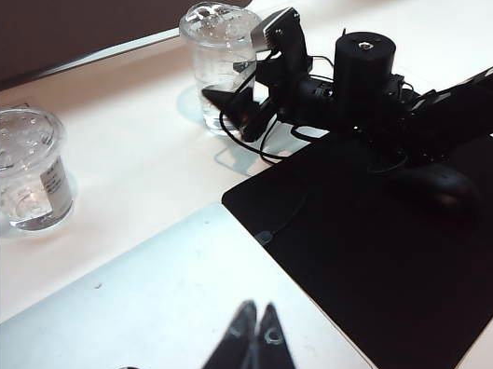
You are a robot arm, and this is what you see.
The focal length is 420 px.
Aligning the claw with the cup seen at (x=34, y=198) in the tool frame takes 24 cm to the left and 16 cm down.
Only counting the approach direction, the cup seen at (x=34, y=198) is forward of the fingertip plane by 26 cm.
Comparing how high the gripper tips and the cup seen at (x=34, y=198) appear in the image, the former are lower.
